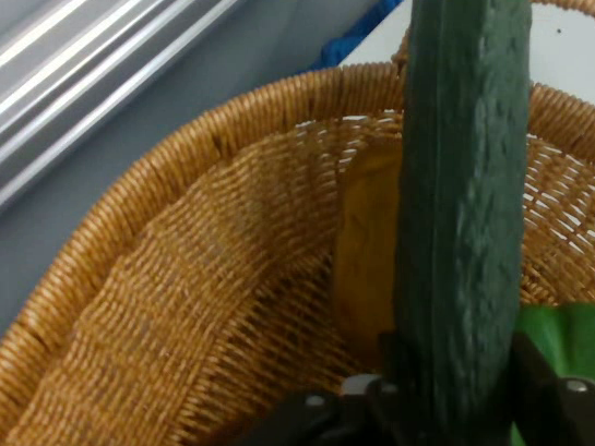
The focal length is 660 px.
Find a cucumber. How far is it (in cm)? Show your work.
Pixel: (466, 88)
Endpoints: (399, 219), (522, 226)
Span in pixels = √((522 - 399)² + (226 - 219)²) = 123 px
Actual span ≈ 3.0 cm
Depth = focal length · actual span / span in pixels = 660 · 3.0 / 123 = 16.1 cm
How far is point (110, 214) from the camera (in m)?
0.23
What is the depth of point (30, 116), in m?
0.41
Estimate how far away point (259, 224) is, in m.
0.28
